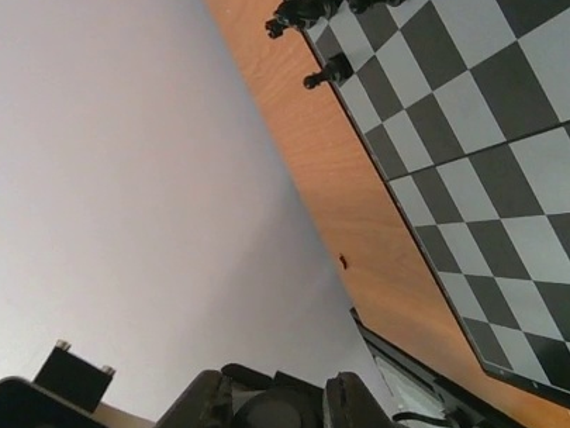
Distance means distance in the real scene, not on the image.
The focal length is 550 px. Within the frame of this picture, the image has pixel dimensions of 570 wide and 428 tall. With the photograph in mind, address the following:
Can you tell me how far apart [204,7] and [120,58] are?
11.5 cm

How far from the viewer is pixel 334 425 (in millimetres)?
73

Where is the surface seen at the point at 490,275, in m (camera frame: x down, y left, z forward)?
(0.031, -0.105, 0.284)

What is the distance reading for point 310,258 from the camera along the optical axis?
0.691 metres

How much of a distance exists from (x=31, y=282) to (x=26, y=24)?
285 millimetres

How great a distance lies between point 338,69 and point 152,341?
0.448 m

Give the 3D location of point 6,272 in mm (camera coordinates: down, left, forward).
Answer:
(65, 309, 604)

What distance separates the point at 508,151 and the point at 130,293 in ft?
1.683

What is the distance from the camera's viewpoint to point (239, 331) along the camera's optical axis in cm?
67.6

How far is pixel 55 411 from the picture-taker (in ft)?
0.553

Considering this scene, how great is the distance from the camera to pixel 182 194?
2.124 feet

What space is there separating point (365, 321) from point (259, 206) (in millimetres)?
184

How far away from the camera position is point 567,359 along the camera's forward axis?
257 mm

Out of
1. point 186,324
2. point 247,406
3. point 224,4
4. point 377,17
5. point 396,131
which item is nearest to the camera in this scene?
point 247,406

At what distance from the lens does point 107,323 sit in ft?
2.084

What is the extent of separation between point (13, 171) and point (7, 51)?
131 millimetres

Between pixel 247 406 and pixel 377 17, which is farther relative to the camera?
pixel 377 17

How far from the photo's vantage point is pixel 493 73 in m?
0.204

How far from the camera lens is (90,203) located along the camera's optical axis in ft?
2.041

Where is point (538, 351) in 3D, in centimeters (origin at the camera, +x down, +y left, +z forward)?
(6.9, -12.7, 27.8)

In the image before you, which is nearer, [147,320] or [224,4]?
[224,4]

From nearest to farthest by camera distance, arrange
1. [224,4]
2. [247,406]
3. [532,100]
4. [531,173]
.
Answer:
[247,406], [532,100], [531,173], [224,4]

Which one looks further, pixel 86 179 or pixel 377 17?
pixel 86 179
